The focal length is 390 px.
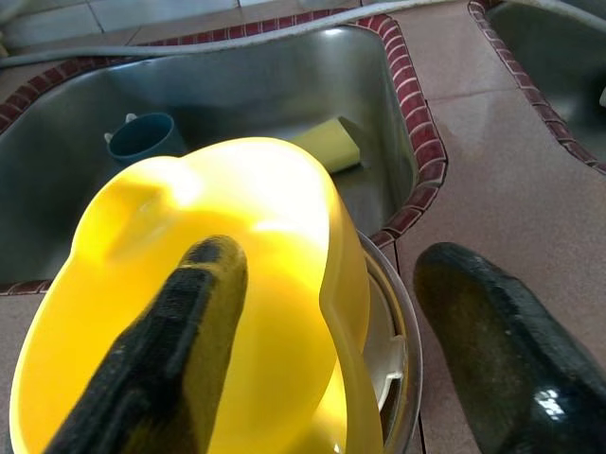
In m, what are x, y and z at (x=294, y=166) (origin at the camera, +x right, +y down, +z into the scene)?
(-0.004, -0.020, 0.130)

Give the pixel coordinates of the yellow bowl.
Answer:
[284, 298]

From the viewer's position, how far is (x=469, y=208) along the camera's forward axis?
196 millimetres

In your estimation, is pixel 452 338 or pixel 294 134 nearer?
pixel 452 338

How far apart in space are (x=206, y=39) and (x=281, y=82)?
97mm

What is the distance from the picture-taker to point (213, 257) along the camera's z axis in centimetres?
8.9

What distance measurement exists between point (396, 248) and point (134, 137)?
39.0cm

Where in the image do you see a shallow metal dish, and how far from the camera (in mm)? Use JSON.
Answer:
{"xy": [402, 355], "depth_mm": 124}

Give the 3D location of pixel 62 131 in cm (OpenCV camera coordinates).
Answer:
(-29.0, -11.1, 45.2)

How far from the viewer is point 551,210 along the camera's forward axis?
0.608 feet

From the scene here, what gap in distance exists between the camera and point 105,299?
0.487ft

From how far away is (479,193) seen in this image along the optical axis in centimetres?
20.2

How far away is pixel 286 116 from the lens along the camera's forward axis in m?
0.496

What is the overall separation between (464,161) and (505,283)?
0.161 metres

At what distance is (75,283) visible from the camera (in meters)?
0.139

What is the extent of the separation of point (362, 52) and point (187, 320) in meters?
0.401

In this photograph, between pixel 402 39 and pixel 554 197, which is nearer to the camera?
pixel 554 197

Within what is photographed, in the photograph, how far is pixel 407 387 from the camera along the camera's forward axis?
0.390 feet
